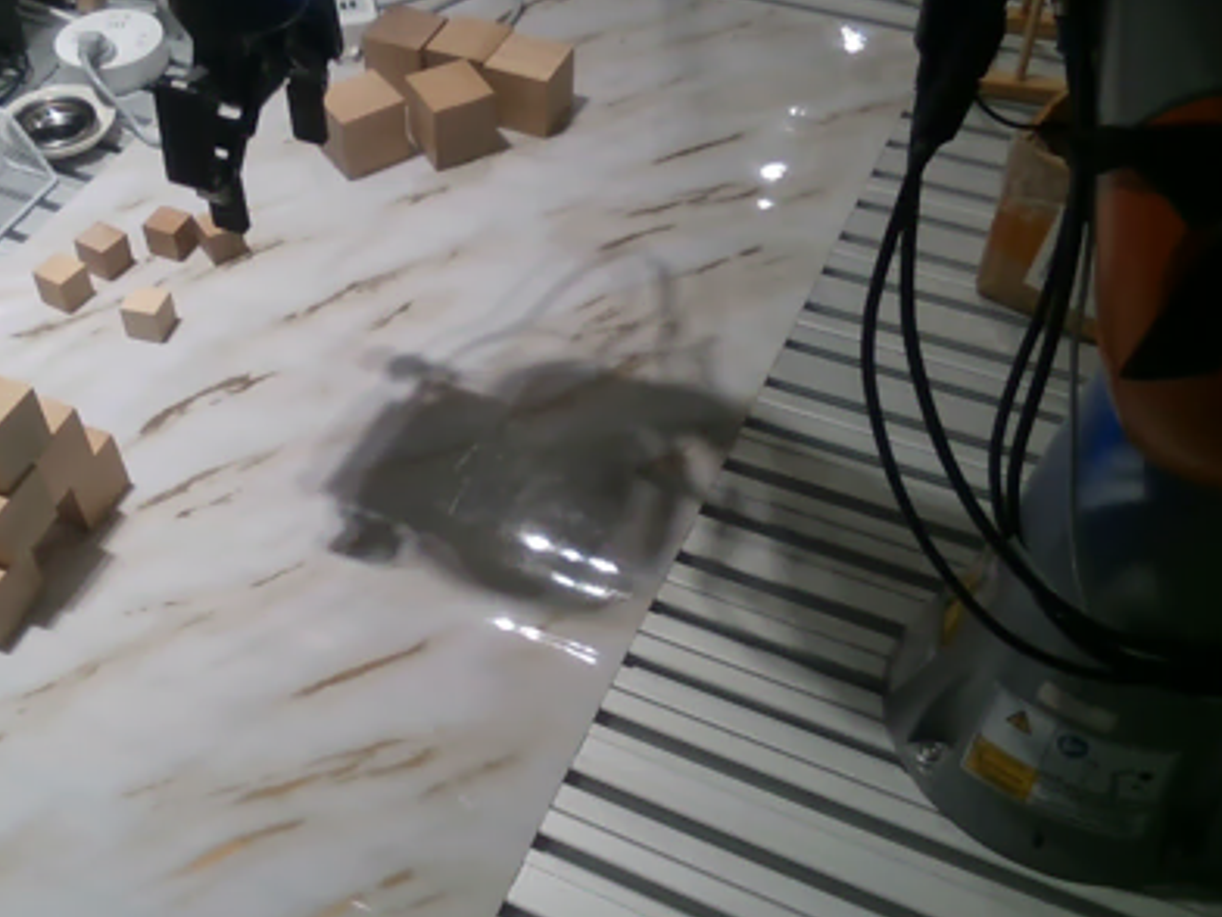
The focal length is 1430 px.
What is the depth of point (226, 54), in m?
0.739
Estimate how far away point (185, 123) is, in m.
0.742
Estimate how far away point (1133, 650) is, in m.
0.663
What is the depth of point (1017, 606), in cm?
70.2
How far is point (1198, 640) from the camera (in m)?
0.652
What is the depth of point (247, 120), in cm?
76.4
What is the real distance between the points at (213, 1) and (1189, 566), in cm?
53.7
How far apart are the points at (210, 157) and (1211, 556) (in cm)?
52.3
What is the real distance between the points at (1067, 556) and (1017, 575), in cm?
2.8
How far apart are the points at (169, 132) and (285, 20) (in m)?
0.083
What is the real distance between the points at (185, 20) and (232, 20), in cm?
2.8
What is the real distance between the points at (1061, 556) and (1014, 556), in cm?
2.6
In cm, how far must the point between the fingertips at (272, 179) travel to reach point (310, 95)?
5.4
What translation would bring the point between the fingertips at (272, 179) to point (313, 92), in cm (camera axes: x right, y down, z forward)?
2.4, -5.0, -0.4
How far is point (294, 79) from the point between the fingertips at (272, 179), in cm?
5.9
